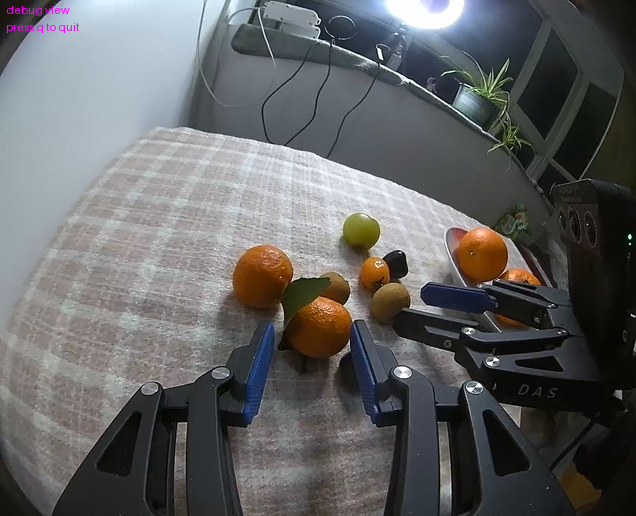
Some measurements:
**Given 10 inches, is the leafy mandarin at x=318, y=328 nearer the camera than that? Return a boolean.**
True

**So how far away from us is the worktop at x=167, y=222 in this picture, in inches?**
6.6

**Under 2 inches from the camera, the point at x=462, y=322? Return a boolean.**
False

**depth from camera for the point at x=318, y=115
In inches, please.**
20.2

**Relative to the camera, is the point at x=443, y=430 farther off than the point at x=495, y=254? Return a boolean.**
False

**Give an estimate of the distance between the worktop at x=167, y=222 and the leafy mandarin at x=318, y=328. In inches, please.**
5.6

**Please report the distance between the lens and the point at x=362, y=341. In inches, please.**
3.9

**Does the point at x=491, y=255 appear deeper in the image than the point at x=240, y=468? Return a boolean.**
True

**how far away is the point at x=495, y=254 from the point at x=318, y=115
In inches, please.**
19.5

